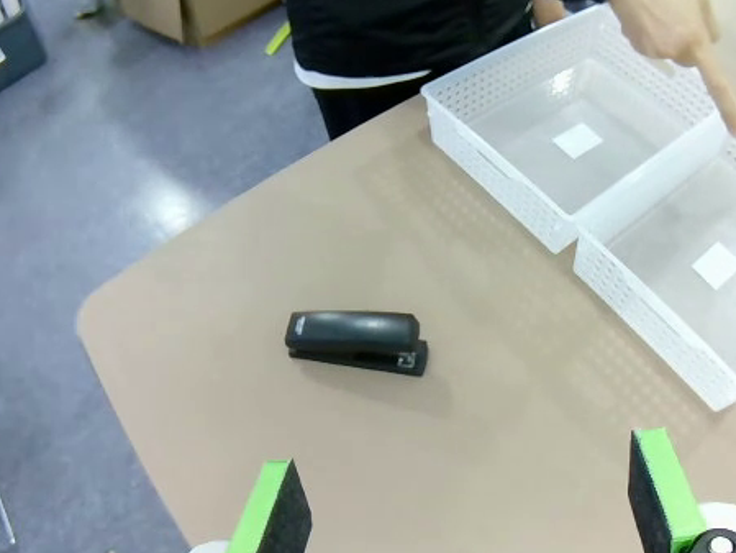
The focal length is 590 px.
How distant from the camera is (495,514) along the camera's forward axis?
1.442ft

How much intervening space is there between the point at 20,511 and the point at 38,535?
0.096m

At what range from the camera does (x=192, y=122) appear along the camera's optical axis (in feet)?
6.681

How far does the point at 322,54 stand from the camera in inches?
29.76

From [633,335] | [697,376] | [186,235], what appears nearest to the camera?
[697,376]

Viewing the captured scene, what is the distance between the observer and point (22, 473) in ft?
4.643

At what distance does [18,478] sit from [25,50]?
1920mm

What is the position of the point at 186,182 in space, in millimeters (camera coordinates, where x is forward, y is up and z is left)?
(1892, 308, 602)

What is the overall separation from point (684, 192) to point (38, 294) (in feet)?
5.975

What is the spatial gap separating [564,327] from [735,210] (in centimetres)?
26.0

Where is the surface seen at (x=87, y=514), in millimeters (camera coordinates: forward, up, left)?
(1349, -606, 741)

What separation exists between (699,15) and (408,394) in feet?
1.332

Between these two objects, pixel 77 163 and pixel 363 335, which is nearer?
pixel 363 335

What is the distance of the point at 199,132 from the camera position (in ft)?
6.591

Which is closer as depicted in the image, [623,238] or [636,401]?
[636,401]

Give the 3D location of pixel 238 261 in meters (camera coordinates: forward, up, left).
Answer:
(0.583, 0.015, 0.129)

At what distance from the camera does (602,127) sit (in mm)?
641

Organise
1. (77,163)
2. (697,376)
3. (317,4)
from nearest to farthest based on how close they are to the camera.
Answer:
(697,376) → (317,4) → (77,163)

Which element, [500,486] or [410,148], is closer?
[500,486]

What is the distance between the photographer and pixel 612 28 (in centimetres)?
65.0

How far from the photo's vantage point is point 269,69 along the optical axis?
2.129 m

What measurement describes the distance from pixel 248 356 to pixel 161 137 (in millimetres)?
1723

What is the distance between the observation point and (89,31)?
2.488 m
